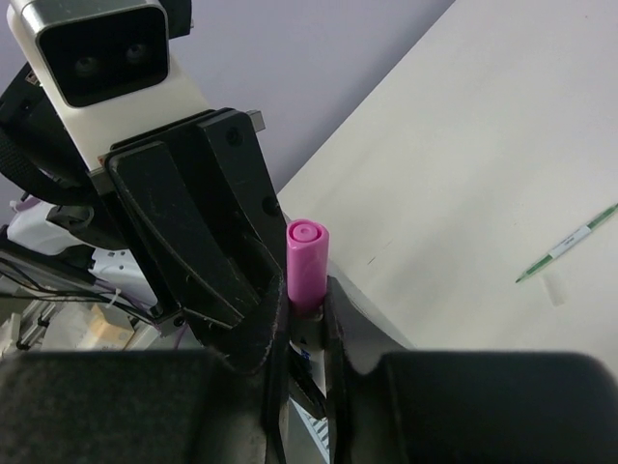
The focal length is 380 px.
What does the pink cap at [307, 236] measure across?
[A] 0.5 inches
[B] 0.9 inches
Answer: A
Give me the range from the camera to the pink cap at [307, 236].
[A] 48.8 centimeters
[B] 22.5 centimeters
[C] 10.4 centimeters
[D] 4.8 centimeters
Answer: C
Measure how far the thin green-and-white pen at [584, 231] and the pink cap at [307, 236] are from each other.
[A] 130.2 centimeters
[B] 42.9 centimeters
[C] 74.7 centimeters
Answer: B
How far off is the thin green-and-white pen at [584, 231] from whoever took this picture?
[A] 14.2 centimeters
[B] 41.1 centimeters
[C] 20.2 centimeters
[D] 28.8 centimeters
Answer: B
